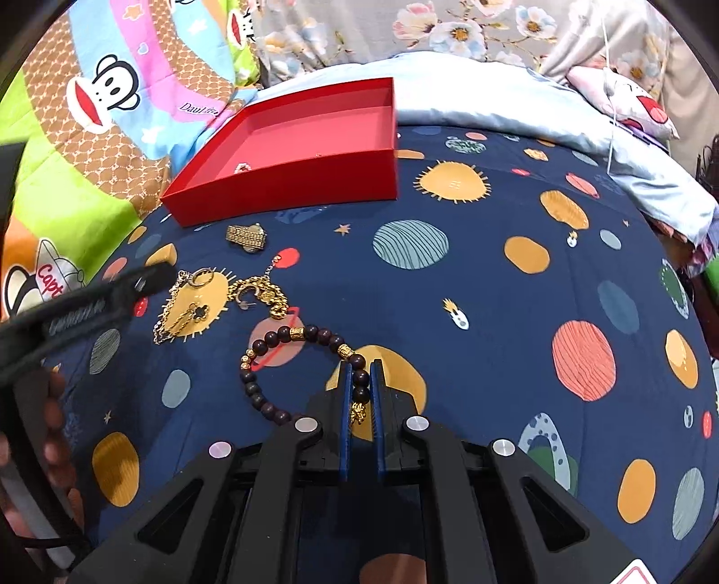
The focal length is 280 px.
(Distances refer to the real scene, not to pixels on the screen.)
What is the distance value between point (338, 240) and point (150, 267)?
0.127 meters

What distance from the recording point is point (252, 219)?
229mm

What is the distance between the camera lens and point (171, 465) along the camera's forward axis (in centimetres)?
10.5

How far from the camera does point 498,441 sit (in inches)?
2.53

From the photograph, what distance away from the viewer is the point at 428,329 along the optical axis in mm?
140

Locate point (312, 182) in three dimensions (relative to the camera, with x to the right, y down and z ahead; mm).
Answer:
(-39, -96, 205)

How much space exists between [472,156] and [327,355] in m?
0.273

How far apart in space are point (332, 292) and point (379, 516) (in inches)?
4.85

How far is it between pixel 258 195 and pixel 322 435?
0.209 m

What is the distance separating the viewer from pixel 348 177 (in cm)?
19.9

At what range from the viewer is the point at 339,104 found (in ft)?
1.110

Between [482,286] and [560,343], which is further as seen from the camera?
[482,286]

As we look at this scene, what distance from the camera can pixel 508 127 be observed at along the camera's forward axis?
310 mm

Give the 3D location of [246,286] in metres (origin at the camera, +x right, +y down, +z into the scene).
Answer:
(-0.077, -0.011, 0.177)

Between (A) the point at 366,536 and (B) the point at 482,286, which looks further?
(B) the point at 482,286

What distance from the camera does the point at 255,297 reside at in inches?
6.81

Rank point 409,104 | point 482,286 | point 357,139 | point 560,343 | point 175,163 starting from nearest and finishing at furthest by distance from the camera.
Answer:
point 560,343
point 482,286
point 357,139
point 409,104
point 175,163

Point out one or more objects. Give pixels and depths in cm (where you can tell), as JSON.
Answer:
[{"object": "bead bracelet", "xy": [288, 335]}, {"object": "red box", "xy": [288, 198], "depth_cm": 22.0}, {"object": "bed", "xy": [494, 288], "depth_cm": 14.9}]
